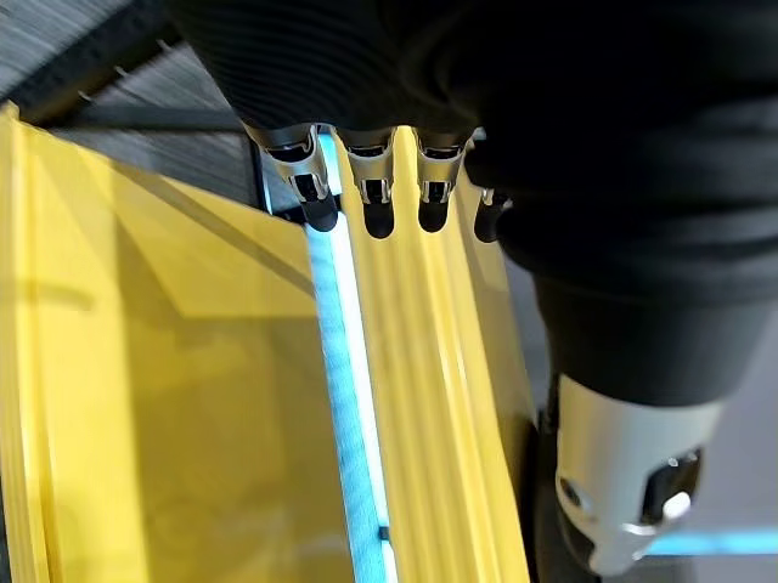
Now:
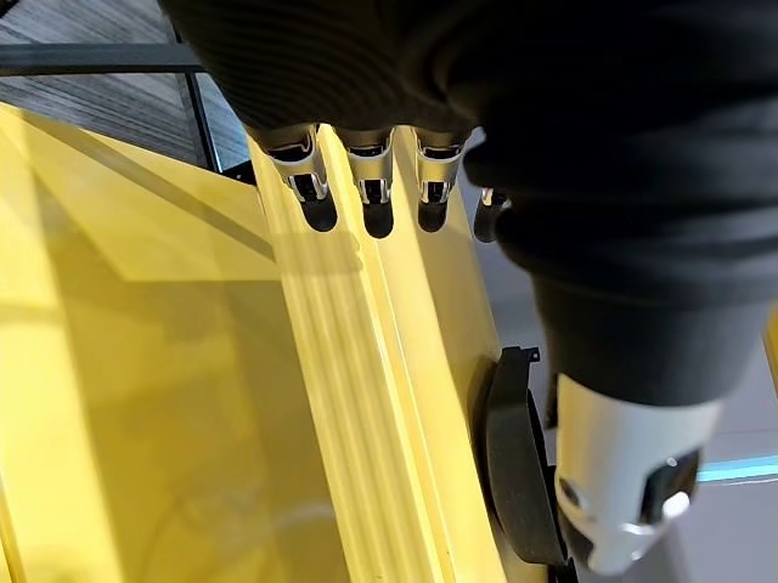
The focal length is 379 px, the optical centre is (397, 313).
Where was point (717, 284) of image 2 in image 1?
on the gripper
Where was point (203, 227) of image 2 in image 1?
[252, 263]
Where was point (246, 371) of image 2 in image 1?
[279, 405]
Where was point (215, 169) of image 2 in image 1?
[264, 208]
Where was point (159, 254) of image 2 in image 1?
[212, 289]
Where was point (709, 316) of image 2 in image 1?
on the gripper
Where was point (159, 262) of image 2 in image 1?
[211, 297]
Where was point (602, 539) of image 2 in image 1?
on the gripper
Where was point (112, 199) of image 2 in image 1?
[175, 237]
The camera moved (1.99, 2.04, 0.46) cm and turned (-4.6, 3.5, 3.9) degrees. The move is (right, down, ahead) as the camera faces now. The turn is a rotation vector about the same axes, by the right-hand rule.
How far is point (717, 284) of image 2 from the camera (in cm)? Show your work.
Same point in image 1: it moves with the camera, so can't triangulate
Estimated depth ≈ 4.9 cm
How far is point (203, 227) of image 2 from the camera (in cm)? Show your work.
Same point in image 1: (252, 263)
Lens distortion: small
Corrected for the turn = (252, 263) rotated by (4.6, -3.5, -3.9) degrees = (218, 241)
Shift in x = 218 - 203 = 15 px
Pixels from centre = 218 - 397 = -179 px
Depth = (focal length × move right - pixels from centre × move ahead) / shift = (379 × 1.99 - (-179) × 0.46) / 15 = (754.21 - (-82.34)) / 15 = 836.55 / 15 = 55.8 cm
